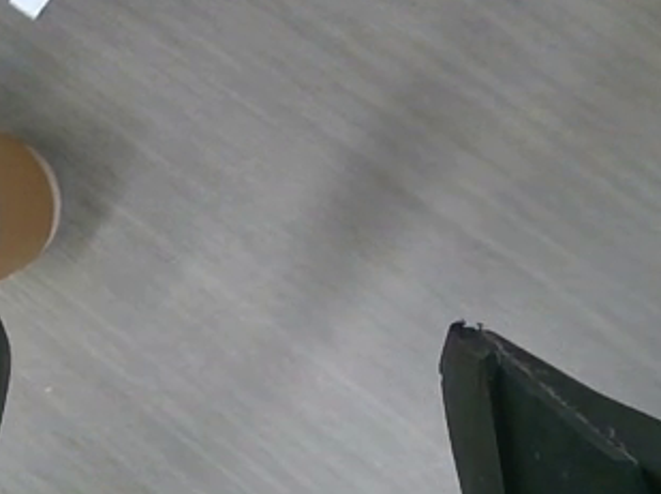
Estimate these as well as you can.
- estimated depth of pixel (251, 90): 363 mm
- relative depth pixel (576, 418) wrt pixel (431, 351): -264 mm
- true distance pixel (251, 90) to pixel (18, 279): 141 mm
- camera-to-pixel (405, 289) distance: 364 mm
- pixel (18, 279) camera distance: 382 mm
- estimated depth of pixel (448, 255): 361 mm
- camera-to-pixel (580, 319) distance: 358 mm
